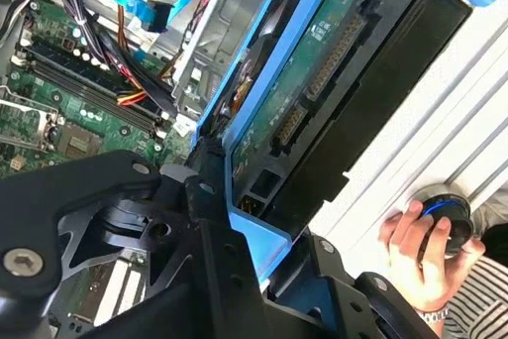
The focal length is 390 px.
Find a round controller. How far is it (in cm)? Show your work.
Position in the image: (441, 199)
Edges: (431, 186), (465, 242)
Span in pixels = √((465 - 431)² + (242 - 186)²) = 66 px
True span ≈ 7.2 cm
Depth = focal length × true span / span in pixels = 390 × 7.2 / 66 = 42.5 cm
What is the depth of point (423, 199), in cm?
45.6
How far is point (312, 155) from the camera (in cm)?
11.9
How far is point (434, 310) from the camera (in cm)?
49.0
